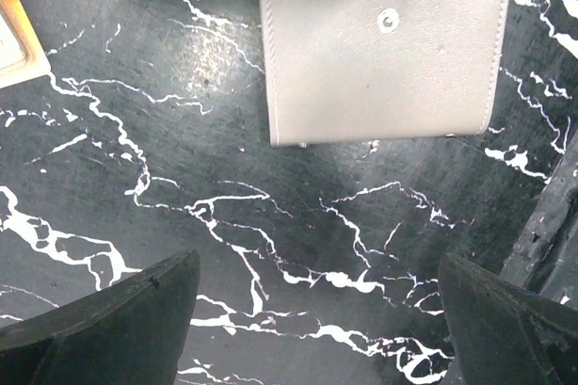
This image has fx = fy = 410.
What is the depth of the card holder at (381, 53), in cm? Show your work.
Actual size ≈ 10.4 cm
Edges: (265, 64), (498, 64)
Size in the image = 498 - 265 = 233 px
Depth = focal length × actual size / size in the image = 410 × 10.4 / 233 = 18.3 cm
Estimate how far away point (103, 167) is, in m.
0.193
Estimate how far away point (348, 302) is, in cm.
23.2
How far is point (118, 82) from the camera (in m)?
0.184
